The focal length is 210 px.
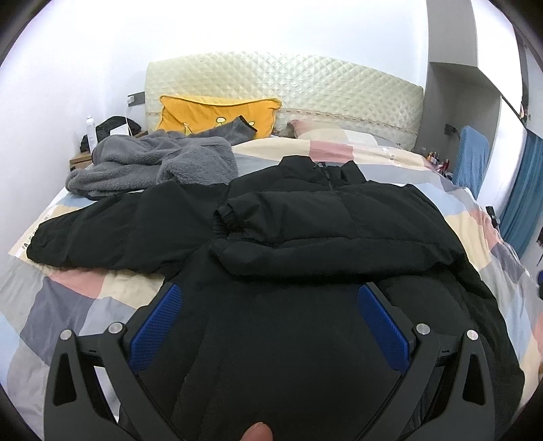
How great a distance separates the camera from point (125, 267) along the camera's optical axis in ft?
0.823

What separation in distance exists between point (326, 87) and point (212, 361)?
1.221 meters

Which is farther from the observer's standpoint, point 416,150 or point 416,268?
point 416,150

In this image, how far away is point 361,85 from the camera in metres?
0.908

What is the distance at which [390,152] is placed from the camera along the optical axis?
788 mm

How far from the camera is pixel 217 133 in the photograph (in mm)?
805

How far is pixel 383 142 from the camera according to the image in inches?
34.82

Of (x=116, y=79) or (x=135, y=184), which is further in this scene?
(x=116, y=79)

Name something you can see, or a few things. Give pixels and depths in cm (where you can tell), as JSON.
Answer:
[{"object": "bed", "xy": [85, 298]}, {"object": "black jacket", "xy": [305, 237], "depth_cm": 25.5}]

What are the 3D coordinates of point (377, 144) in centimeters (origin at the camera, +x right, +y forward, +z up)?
(51.7, 85.4, 37.8)

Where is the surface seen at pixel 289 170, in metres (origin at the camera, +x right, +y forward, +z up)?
(0.045, 0.450, 0.117)

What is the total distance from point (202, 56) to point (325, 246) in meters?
1.180

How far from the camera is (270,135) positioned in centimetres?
94.6

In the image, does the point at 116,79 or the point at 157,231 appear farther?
the point at 116,79

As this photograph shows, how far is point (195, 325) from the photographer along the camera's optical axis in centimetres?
19.2

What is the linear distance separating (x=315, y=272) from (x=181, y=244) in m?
0.193

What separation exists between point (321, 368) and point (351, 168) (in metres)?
0.470

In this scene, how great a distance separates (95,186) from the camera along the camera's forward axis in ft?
1.421
